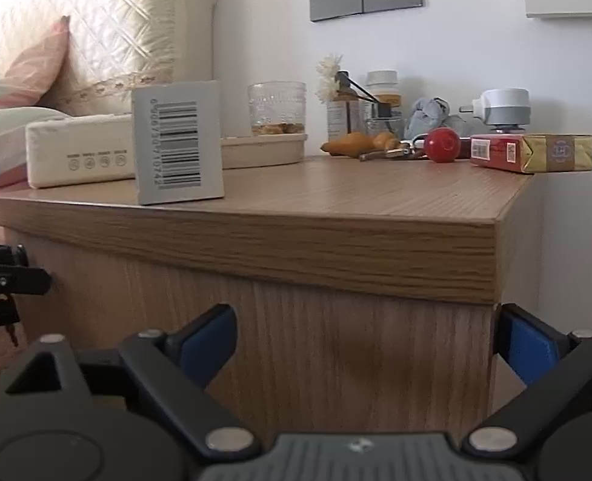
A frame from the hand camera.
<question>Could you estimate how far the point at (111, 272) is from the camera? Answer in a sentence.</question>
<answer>The distance between the camera and the point at (111, 272) comes out to 23.7 cm.</answer>
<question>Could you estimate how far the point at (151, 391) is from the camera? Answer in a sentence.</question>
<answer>The distance between the camera and the point at (151, 391) comes out to 7.5 cm.</answer>
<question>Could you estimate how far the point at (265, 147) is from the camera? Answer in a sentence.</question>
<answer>The distance between the camera and the point at (265, 147) comes out to 43.2 cm.</answer>
